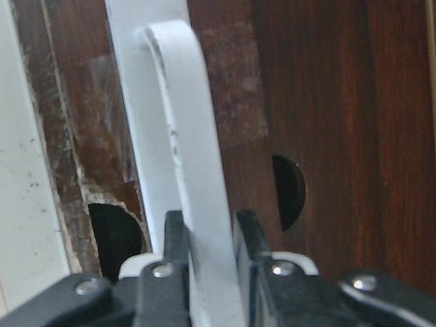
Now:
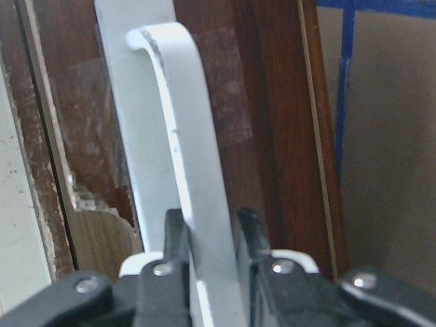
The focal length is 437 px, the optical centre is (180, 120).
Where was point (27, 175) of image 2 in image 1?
[51, 190]
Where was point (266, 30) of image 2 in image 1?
[377, 0]
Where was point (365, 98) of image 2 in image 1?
out of view
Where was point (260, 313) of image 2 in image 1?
on the gripper
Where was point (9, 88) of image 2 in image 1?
[29, 75]
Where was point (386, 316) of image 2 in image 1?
on the gripper
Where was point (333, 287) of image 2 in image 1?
on the gripper
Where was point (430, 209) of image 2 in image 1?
out of view
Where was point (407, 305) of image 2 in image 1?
on the gripper
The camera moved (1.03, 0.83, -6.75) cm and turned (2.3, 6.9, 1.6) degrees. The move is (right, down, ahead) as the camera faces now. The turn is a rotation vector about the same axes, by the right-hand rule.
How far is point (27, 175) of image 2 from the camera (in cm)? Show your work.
Match in image 1: (51, 190)
Lens distortion: small
Without the rotation = (51, 190) rotated by (-2.3, -6.9, -1.6) degrees = (-7, 216)
Disparity in y = 216 - 175 = 41 px
Pixels from centre = 216 - 120 = 96 px
Depth = (focal length × move down - pixels from centre × move ahead) / disparity = (437 × 0.83 - 96 × (-6.75)) / 41 = (362.71 - (-648)) / 41 = 1010.71 / 41 = 24.7 cm
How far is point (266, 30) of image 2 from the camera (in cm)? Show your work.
Match in image 1: (377, 0)
Lens distortion: small
Without the rotation = (377, 0) rotated by (-2.3, -6.9, -1.6) degrees = (312, 19)
Disparity in x = 312 - 266 = 46 px
Pixels from centre = 312 - 180 = 132 px
Depth = (focal length × move right - pixels from centre × move ahead) / disparity = (437 × 1.03 - 132 × (-6.75)) / 46 = (450.11 - (-891)) / 46 = 1341.11 / 46 = 29.2 cm
